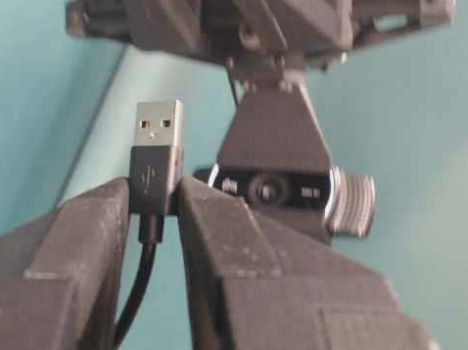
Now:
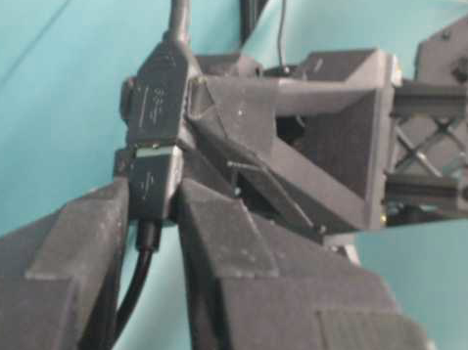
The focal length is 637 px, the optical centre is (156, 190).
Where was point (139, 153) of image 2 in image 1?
moved
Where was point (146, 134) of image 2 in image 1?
moved
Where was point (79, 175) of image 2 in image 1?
out of view
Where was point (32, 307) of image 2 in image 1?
on the gripper
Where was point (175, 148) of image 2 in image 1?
moved
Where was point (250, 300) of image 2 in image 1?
on the gripper
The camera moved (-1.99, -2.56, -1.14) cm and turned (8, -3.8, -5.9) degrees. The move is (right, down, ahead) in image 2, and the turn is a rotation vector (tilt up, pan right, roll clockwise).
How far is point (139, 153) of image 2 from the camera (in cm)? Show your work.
Same point in image 1: it moved, so can't triangulate
Depth ≈ 16.3 cm
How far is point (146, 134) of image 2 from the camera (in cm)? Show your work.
Same point in image 1: it moved, so can't triangulate
Depth ≈ 16.4 cm
